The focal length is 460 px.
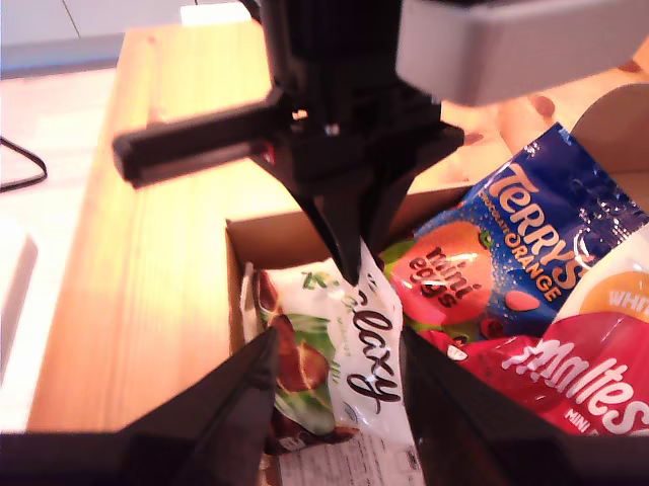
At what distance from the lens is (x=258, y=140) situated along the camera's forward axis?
0.157 meters

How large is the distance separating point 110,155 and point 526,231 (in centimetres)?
35.4

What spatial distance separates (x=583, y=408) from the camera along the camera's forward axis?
205 millimetres

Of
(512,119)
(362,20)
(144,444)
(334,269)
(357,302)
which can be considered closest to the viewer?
(144,444)

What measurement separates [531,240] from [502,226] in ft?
0.061

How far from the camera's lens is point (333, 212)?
180 millimetres

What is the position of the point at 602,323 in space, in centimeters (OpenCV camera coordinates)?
(12.5, 3.6, 21.3)

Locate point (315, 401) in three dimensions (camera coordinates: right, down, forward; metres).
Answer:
(-0.008, 0.077, 0.226)

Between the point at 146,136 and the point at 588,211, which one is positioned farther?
the point at 588,211

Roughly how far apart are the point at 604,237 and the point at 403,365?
0.181 metres

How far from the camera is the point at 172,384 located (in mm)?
281

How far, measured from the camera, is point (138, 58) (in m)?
0.518

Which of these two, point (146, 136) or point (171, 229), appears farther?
point (171, 229)

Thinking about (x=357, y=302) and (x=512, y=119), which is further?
(x=512, y=119)

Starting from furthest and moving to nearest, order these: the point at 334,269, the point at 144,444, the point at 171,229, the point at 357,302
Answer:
the point at 171,229 > the point at 334,269 > the point at 357,302 > the point at 144,444

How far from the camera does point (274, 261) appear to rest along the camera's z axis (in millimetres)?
305

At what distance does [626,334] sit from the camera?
0.207 meters

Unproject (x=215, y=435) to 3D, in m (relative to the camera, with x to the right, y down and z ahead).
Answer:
(-0.020, 0.034, 0.081)

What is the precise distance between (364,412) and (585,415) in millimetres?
98

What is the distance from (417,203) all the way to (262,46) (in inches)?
12.99

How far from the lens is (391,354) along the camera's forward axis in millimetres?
204

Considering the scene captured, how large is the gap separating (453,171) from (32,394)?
0.338 meters

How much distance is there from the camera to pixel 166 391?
278mm
